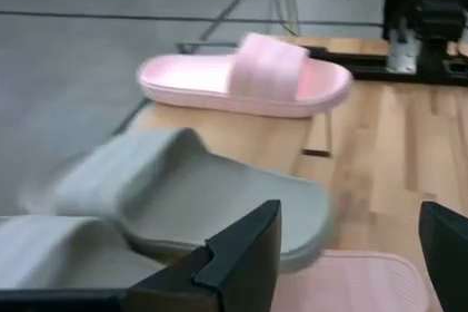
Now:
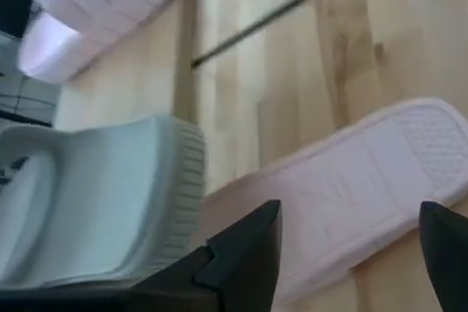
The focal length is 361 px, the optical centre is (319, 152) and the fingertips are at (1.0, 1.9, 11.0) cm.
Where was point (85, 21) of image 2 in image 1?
[239, 94]
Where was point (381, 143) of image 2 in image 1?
[374, 271]
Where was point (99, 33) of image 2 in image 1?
[234, 102]
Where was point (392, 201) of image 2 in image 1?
[372, 310]
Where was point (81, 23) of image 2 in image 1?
[236, 93]
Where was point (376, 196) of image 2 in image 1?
[363, 302]
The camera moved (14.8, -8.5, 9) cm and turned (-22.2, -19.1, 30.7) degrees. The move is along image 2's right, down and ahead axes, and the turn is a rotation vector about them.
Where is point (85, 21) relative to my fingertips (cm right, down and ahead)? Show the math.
Same point in image 1: (239, 94)
Lens distortion: small
Corrected for the turn = (239, 94) rotated by (22.2, 19.1, -30.7) degrees = (294, -32)
Disparity in x = 294 - 85 = 209 px
Pixels from centre = 294 - 319 = -25 px
Depth = (focal length * move right - pixels from centre * move ahead) / disparity = (361 * 14.8 - (-25) * 9) / 209 = (5342.8 - (-225)) / 209 = 5567.8 / 209 = 26.6 cm
Right of the camera ~ -17.5 cm
Down from the camera ~ -9.8 cm
From the fingertips = (right, down, depth) - fingertips = (-17.5, -9.8, 26.6) - (1.0, 1.9, 11.0) = (-18.5, -11.7, 15.6) cm
Between the fingers? no
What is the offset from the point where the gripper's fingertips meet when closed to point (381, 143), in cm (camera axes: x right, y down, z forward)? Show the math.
Same point in image 1: (374, 271)
Lens distortion: small
Corrected for the turn = (374, 271) rotated by (22.2, 19.1, -30.7) degrees = (523, 55)
Disparity in x = 523 - 381 = 142 px
Pixels from centre = 523 - 319 = 204 px
Depth = (focal length * move right - pixels from centre * move ahead) / disparity = (361 * 14.8 - 204 * 9) / 142 = (5342.8 - 1836) / 142 = 3506.8 / 142 = 24.7 cm
Right of the camera = (x - centre x) * depth / focal length = (381 - 319) * 24.7 / 361 = 4.2 cm
Down from the camera = (y - centre y) * depth / focal length = (143 - 152) * 24.7 / 361 = -0.6 cm
From the fingertips = (right, down, depth) - fingertips = (4.2, -0.6, 24.7) - (1.0, 1.9, 11.0) = (3.2, -2.5, 13.7) cm
Between the fingers? no
